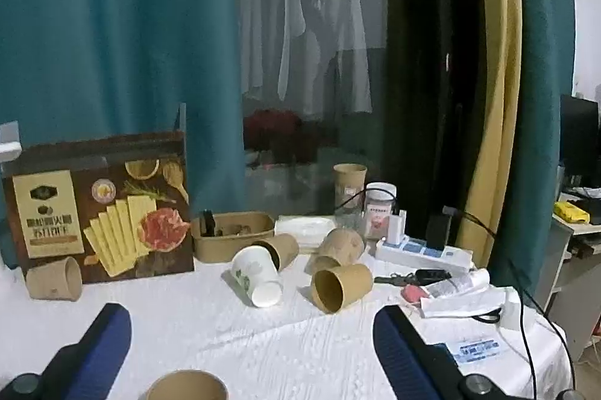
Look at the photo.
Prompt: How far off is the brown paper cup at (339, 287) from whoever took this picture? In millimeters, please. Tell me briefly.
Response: Somewhere near 562 mm.

